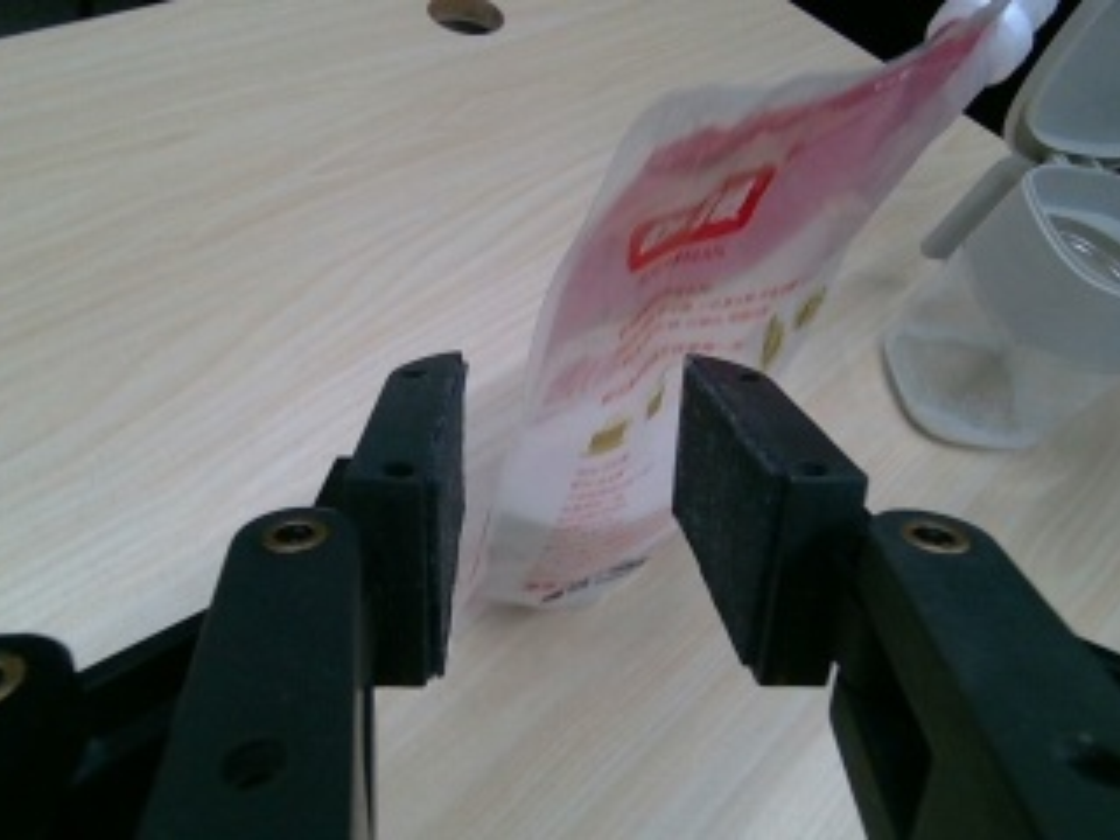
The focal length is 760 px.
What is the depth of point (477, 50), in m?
0.47
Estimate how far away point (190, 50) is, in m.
0.41
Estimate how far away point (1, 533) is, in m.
0.25
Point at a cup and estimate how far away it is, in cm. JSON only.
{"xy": [1083, 278], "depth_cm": 27.4}
